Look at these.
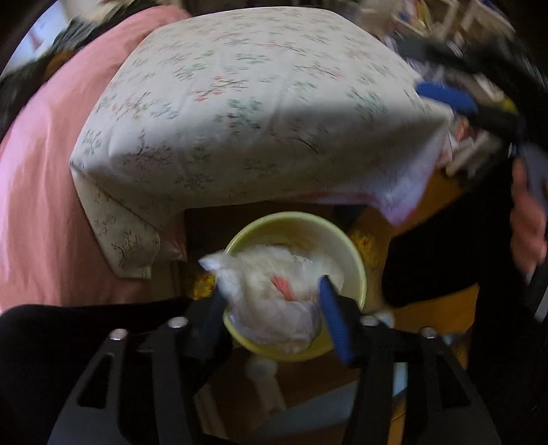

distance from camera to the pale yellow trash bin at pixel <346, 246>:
30.0 cm
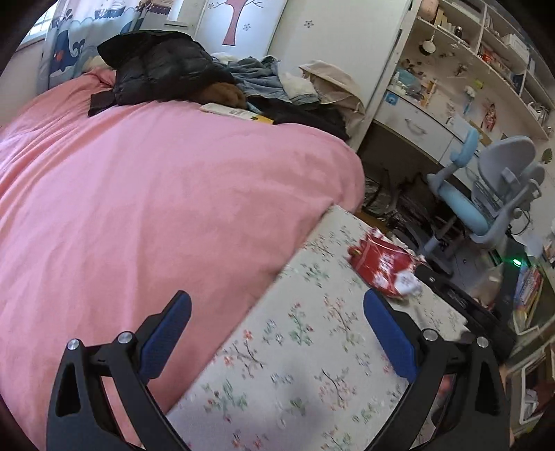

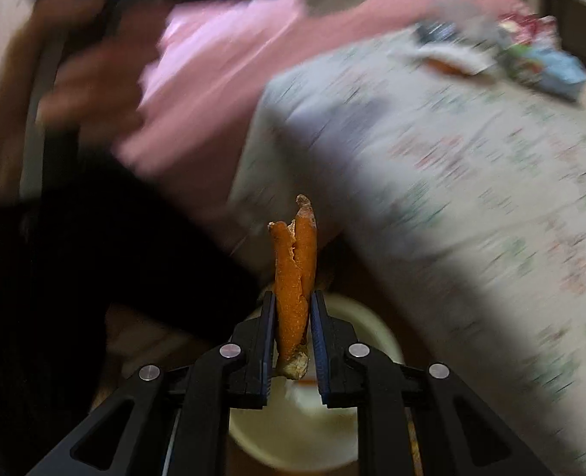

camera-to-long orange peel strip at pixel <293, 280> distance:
11.3 cm
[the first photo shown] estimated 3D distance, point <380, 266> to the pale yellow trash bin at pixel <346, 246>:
24.7 cm
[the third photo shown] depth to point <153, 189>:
25.7 cm
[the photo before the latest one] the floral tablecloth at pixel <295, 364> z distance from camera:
19.1 cm
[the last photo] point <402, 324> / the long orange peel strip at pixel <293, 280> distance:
46.0 cm
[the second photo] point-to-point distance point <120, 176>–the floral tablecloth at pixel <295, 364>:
31.5 cm
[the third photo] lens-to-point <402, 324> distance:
48.4 cm
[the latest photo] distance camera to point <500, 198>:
12.7 cm
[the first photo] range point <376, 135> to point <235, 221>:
40.5 cm
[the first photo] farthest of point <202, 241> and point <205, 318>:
Point <202, 241>
